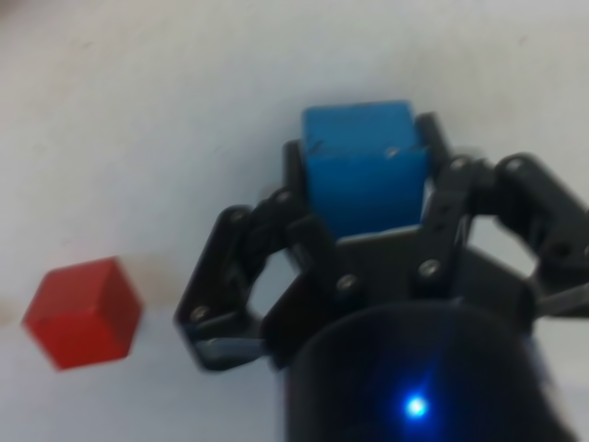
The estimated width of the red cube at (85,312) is 0.077 m.
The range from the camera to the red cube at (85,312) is 0.342 m.
